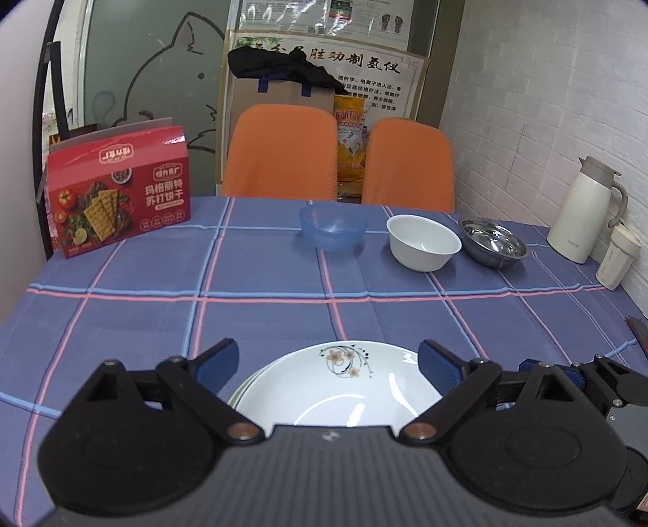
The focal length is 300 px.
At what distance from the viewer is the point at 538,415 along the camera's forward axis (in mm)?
57

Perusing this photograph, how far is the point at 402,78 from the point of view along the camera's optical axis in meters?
1.215

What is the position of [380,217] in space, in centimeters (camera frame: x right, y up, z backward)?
(8.9, 9.8, -56.1)

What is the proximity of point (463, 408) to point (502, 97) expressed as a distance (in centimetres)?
124.5

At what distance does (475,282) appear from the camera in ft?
1.388

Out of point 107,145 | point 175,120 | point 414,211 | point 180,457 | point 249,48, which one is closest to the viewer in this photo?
point 180,457

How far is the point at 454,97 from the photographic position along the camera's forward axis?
121.1 centimetres

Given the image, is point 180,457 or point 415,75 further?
point 415,75

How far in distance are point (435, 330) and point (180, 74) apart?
149.5 centimetres

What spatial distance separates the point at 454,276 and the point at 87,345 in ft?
1.577

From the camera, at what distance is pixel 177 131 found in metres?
0.385

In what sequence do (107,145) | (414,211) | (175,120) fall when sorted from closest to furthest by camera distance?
(107,145) < (414,211) < (175,120)

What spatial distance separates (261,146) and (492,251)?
752 millimetres

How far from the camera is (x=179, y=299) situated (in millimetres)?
303

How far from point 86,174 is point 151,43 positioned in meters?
1.256

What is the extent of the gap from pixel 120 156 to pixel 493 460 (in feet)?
1.566

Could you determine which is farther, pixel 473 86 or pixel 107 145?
pixel 473 86

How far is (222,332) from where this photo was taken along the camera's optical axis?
27.9 centimetres

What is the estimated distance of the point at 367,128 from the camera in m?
1.369

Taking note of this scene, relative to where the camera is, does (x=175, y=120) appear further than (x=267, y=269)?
Yes

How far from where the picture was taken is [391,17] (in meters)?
1.016

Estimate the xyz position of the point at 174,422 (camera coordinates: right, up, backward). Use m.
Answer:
(-0.037, -0.036, -0.056)

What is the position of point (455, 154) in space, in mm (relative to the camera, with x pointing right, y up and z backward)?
(565, 531, -1251)
